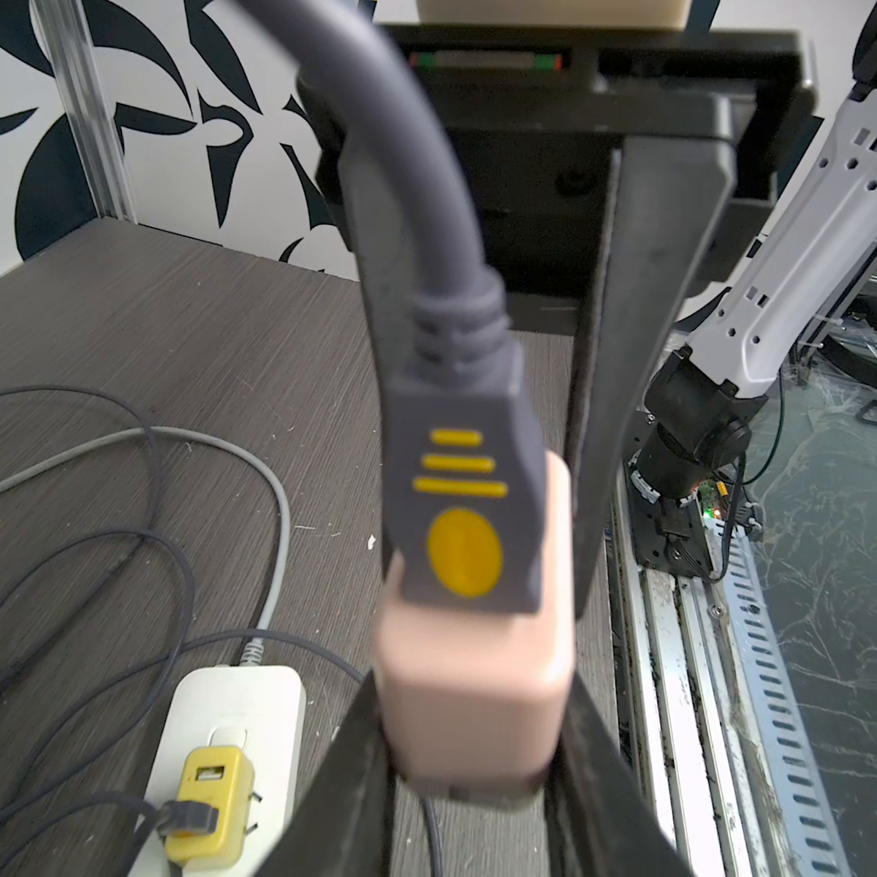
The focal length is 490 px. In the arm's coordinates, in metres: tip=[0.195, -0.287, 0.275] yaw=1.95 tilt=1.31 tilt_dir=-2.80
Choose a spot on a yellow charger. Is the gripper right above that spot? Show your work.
Yellow charger: at (217, 775)
Where the gripper would land: (462, 699)
Error right in the picture ~ -0.091 m
Error up in the picture ~ 0.032 m, after correcting for the viewing angle (in raw pixels, the point is below the landing spot)
Picture right, in the arm's axes = (cos(yaw), sin(yaw)) = (cos(1.95), sin(1.95)) = (-0.370, 0.929)
Picture up, in the arm's axes = (-sin(yaw), cos(yaw)) = (-0.929, -0.370)
Move = error right * picture right + error up * picture up = -0.091 * (-0.370, 0.929) + 0.032 * (-0.929, -0.370) = (0.004, -0.096) m
Goal = tip + move = (0.195, -0.287) + (0.004, -0.096) = (0.199, -0.383) m
Distance to move = sqrt(0.004**2 + (-0.096)**2) = 0.096 m
Lined up (within 0.02 m)? 0.096 >= 0.02, so no
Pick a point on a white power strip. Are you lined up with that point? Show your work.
White power strip: at (241, 707)
Where the gripper would land: (462, 699)
Error right in the picture ~ -0.099 m
Error up in the picture ~ 0.074 m
Picture right, in the arm's axes = (cos(yaw), sin(yaw)) = (cos(1.95), sin(1.95)) = (-0.370, 0.929)
Picture up, in the arm's axes = (-sin(yaw), cos(yaw)) = (-0.929, -0.370)
Move = error right * picture right + error up * picture up = -0.099 * (-0.370, 0.929) + 0.074 * (-0.929, -0.370) = (-0.032, -0.119) m
Goal = tip + move = (0.195, -0.287) + (-0.032, -0.119) = (0.163, -0.406) m
Distance to move = sqrt((-0.032)**2 + (-0.119)**2) = 0.123 m
Lined up (within 0.02 m)? 0.123 >= 0.02, so no
